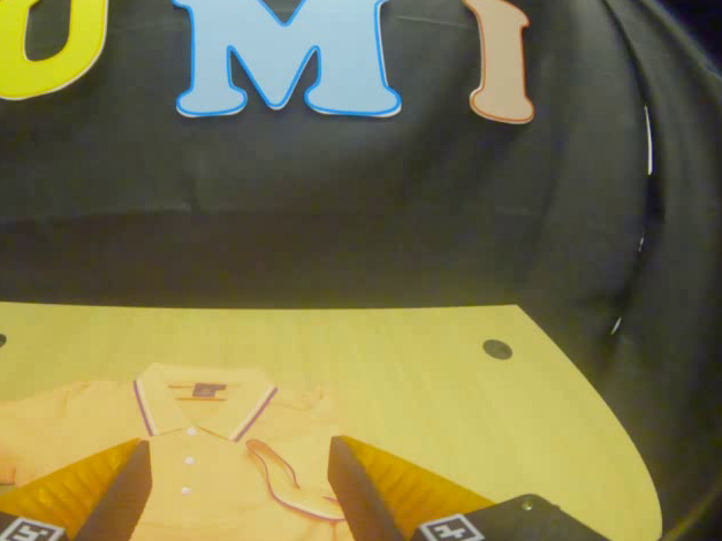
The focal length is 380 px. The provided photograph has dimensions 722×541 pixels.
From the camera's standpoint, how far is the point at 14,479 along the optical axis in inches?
7.17

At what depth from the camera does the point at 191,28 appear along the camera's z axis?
404 mm

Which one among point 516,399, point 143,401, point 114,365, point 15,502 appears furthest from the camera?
point 516,399

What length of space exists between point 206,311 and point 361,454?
1.615 feet

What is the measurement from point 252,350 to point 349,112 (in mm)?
424

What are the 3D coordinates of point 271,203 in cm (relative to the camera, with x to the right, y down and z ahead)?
(-13.4, -11.9, 54.8)

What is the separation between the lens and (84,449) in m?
0.25

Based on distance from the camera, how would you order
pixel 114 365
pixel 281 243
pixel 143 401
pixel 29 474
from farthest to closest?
pixel 281 243 → pixel 114 365 → pixel 143 401 → pixel 29 474

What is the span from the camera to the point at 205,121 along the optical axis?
0.47m

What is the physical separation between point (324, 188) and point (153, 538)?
21.81 inches

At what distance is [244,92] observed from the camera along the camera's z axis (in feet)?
1.54

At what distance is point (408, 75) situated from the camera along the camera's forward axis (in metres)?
0.51

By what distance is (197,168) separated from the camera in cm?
49.8

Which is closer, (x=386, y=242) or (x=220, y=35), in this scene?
(x=220, y=35)

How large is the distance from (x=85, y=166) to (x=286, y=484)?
1.914 feet

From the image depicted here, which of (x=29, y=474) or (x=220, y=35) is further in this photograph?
(x=220, y=35)

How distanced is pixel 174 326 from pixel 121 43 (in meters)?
0.53

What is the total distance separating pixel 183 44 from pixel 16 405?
632 millimetres

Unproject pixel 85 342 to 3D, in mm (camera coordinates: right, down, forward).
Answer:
(-390, 119, 412)

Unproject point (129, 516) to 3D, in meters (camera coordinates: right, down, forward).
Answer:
(-0.070, 0.098, 0.081)

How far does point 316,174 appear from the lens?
0.55m

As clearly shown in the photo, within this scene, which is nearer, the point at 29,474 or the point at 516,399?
the point at 29,474

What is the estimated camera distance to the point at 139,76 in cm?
41.4
